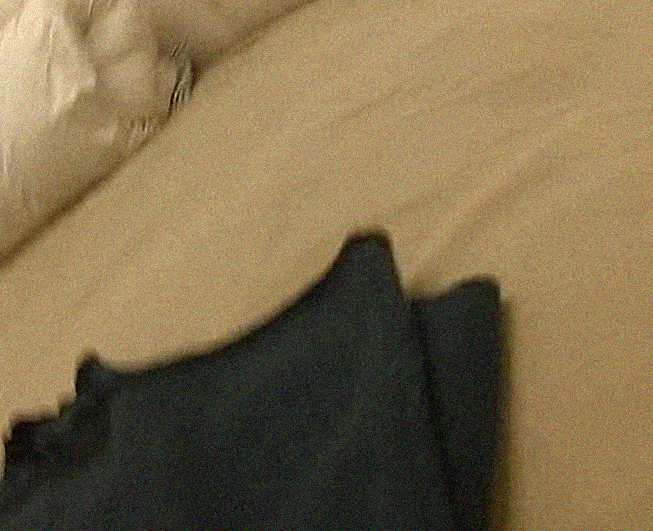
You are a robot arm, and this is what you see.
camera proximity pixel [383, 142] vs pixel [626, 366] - Pixel [626, 366]
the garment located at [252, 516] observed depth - 15.9 cm
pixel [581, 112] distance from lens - 29.3 cm
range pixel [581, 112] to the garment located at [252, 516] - 26.7 cm
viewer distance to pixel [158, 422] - 22.4 cm
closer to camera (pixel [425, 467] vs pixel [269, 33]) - Pixel [425, 467]
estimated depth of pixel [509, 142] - 30.2 cm
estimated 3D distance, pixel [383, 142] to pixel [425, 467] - 30.0 cm
